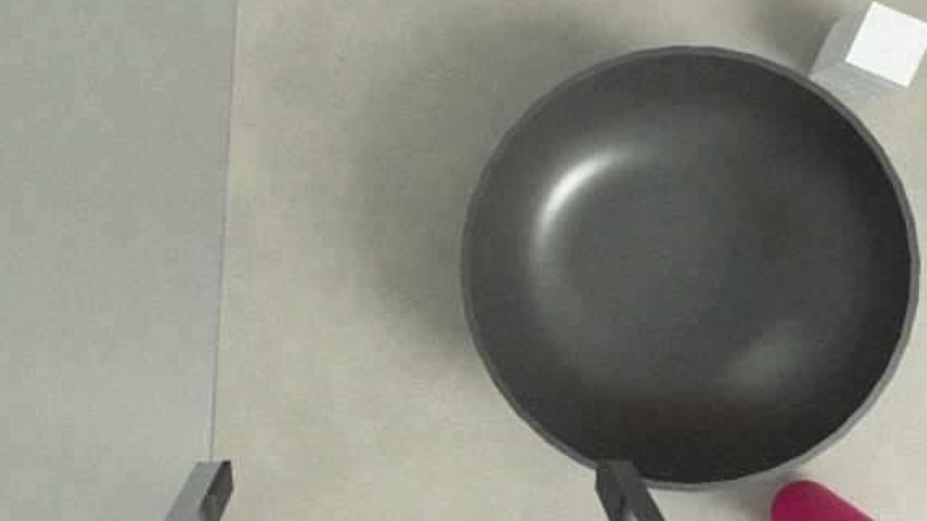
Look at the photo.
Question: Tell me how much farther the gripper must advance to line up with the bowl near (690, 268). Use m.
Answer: 0.097 m or so.

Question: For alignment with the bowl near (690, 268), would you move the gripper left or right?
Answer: Right, that's it.

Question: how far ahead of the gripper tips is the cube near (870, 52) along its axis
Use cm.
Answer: 9.4 cm forward.

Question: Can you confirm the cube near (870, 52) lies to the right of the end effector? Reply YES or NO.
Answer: YES

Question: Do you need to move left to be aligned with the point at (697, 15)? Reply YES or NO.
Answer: NO

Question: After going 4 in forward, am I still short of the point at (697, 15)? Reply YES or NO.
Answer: YES

